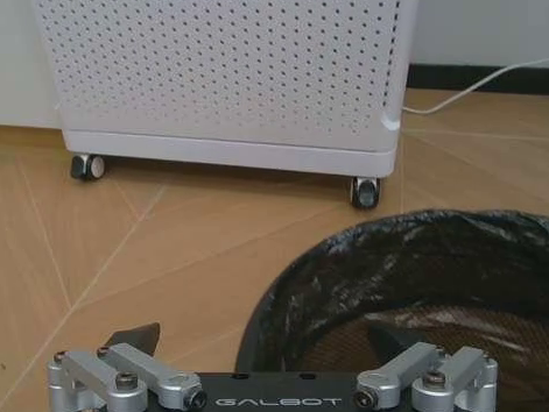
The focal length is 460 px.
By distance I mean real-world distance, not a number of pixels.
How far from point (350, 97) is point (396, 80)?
0.063 m

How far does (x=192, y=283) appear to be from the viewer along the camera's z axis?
60.4 cm

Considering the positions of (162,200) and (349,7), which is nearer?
(349,7)

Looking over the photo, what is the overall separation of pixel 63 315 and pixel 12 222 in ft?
0.845

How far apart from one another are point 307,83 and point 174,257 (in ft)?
1.005

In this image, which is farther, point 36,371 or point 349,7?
point 349,7

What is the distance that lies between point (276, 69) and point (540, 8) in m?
0.699

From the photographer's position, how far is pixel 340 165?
0.705 meters

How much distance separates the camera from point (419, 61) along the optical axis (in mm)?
1119

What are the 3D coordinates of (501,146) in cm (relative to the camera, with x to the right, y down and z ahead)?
(42.8, -11.3, 90.6)

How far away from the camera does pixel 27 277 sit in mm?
612

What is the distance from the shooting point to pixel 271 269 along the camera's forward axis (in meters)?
0.628

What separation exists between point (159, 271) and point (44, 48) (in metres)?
0.393

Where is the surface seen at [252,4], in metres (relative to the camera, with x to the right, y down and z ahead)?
(-0.030, -0.259, 0.599)

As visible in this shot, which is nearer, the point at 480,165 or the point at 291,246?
the point at 291,246

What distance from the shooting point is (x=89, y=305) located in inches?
22.46

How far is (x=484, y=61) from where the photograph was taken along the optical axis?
1.090 m

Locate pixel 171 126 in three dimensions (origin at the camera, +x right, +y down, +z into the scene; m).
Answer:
(-0.163, -0.126, 0.725)

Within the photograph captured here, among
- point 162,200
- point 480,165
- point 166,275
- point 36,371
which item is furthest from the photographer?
point 480,165

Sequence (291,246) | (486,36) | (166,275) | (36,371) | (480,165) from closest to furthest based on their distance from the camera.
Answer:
1. (36,371)
2. (166,275)
3. (291,246)
4. (480,165)
5. (486,36)

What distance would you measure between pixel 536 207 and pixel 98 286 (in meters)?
0.669

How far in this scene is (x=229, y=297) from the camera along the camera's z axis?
1.916 feet

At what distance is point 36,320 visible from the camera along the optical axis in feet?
1.796
